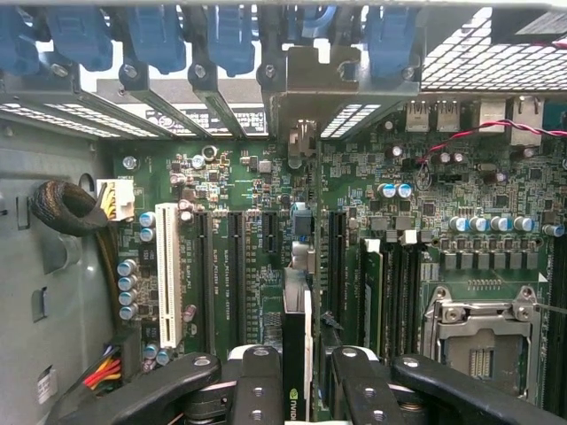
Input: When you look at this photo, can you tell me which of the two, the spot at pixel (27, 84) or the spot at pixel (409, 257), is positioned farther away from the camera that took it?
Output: spot at pixel (409, 257)
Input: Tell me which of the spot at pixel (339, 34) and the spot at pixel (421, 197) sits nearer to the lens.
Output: spot at pixel (339, 34)
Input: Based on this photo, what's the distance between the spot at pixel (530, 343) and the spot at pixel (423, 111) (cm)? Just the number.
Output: 16.6
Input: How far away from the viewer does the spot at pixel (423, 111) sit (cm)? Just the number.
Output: 19.4
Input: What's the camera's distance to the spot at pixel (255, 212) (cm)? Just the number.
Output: 21.4
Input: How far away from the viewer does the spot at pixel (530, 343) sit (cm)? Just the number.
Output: 22.3
